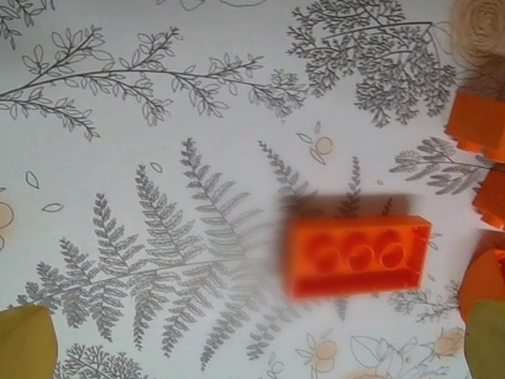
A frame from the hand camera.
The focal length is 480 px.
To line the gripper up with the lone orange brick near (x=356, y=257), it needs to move 43 mm to the right.
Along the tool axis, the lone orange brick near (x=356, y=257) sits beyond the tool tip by 98 mm.
